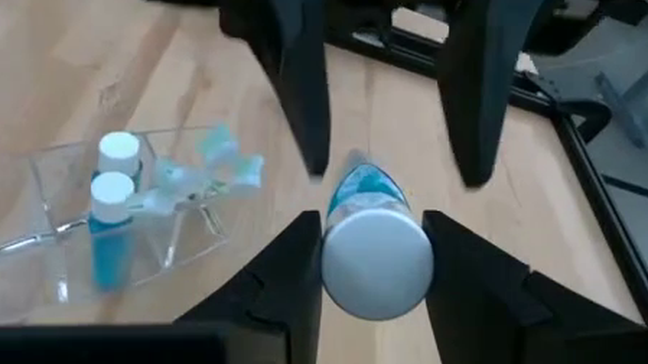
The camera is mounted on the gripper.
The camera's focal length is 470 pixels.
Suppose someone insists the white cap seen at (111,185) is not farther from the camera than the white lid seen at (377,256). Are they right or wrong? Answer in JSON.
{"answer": "wrong"}
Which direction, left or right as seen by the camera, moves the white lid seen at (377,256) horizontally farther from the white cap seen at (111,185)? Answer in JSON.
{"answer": "right"}
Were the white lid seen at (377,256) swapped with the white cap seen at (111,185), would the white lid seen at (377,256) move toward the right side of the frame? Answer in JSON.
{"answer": "no"}
